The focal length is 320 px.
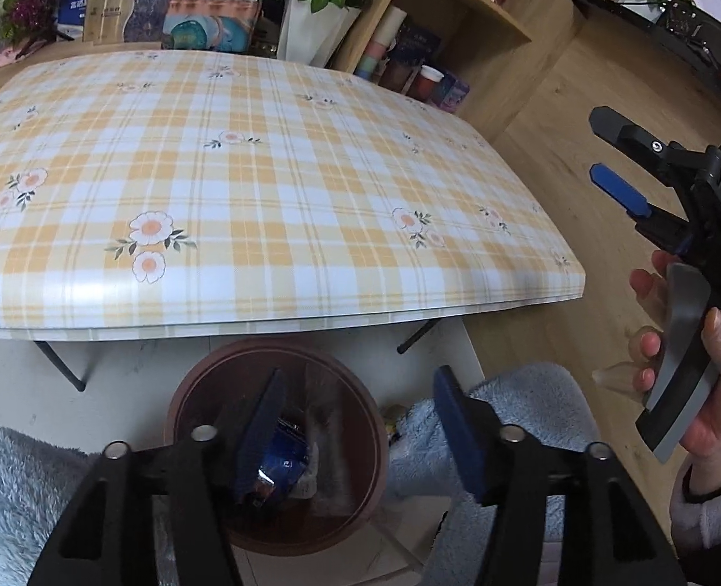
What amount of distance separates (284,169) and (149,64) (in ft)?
1.281

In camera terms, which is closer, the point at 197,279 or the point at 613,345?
the point at 197,279

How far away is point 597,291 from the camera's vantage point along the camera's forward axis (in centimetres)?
63.0

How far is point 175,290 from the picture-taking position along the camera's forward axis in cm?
20.3

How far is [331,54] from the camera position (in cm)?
63.8

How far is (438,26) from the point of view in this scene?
2.537 ft

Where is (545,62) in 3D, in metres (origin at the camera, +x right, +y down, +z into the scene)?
(0.539, -0.662, 0.623)

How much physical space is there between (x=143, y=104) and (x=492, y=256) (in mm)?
513

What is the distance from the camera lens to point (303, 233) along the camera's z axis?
27.9cm

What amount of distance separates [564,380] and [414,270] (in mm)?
238

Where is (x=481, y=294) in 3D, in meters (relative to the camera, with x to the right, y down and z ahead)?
(0.142, 0.002, 0.358)

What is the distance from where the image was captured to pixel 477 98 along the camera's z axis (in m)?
0.785

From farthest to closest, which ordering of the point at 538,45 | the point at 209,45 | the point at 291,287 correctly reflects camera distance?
the point at 538,45
the point at 209,45
the point at 291,287

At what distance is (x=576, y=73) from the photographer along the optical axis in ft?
1.887

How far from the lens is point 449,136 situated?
63.3 cm

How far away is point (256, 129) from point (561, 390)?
19.18 inches

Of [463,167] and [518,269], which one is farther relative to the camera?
[463,167]

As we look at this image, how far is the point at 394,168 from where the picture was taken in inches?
16.49

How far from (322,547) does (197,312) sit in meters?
0.269

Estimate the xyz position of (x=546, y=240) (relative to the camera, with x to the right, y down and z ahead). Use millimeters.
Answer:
(365, -102, 543)

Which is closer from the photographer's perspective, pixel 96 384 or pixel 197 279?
pixel 197 279

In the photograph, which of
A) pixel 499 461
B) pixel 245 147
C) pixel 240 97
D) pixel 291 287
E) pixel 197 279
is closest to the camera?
pixel 499 461

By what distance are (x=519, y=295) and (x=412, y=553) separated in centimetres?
61.9
